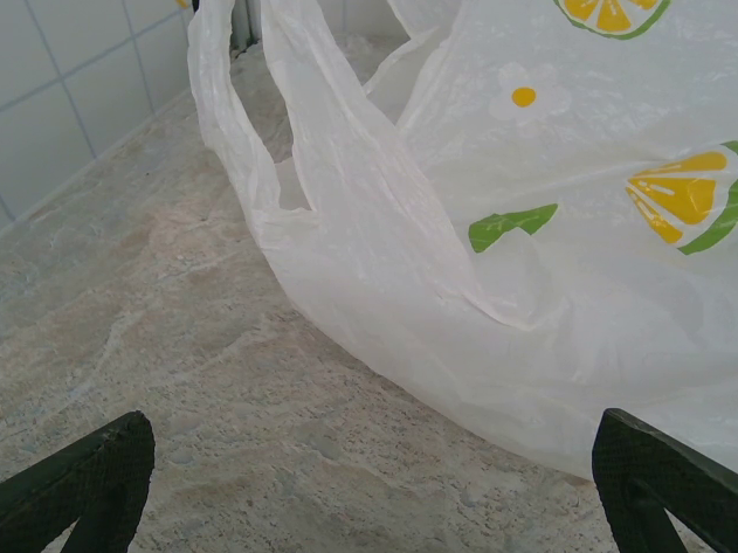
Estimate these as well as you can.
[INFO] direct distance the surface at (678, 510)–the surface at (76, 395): 7 inches.
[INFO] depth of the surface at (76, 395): 6 inches.
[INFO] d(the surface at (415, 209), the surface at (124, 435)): 5 inches.
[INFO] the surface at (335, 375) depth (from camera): 7 inches.
